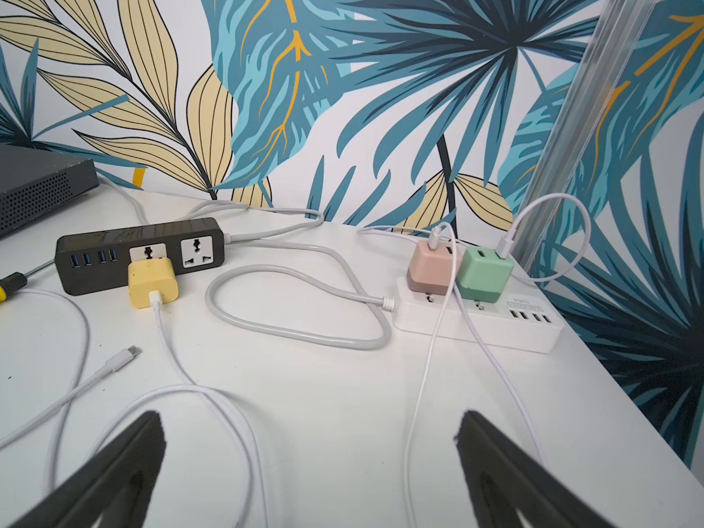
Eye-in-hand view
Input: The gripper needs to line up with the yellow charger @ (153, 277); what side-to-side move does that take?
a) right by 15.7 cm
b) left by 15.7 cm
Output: b
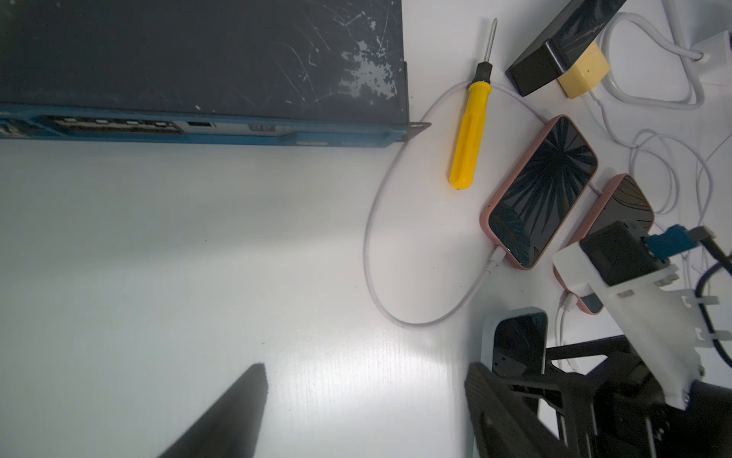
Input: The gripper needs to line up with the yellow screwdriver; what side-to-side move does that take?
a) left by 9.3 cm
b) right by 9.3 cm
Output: b
